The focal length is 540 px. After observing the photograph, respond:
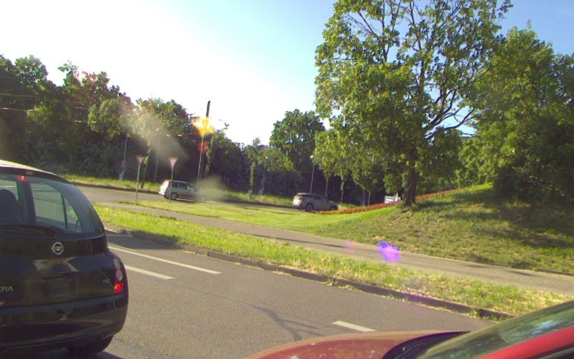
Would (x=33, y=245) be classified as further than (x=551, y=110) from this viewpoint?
No

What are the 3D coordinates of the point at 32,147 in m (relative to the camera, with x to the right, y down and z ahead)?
(-32.99, -3.89, 69.47)

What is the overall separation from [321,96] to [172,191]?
22078 mm

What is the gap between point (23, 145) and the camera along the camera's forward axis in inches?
2722

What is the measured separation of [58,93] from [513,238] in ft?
224

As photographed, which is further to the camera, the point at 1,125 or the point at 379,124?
the point at 1,125

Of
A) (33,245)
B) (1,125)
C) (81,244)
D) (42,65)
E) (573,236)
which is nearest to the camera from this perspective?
(33,245)

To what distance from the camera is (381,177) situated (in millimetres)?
41575

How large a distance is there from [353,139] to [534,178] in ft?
23.0

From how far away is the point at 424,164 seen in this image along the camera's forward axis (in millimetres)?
20792

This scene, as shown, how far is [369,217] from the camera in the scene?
25052 millimetres

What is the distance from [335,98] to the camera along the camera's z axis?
21.8 meters

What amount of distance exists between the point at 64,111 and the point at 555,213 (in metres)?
66.5

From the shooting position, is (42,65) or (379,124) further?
(42,65)

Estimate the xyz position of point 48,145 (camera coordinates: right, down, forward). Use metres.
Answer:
(-31.51, -4.37, 71.06)

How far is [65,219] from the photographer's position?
13.2 ft

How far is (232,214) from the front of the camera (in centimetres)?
3217

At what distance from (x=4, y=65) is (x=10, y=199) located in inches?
3019

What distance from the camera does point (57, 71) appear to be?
7442cm

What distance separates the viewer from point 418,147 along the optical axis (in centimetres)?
1995

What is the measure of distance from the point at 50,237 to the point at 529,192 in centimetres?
2102

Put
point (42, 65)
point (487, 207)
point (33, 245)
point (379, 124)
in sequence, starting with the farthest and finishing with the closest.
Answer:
point (42, 65) → point (487, 207) → point (379, 124) → point (33, 245)

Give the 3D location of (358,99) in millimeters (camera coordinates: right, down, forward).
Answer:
(2646, -2853, 20341)
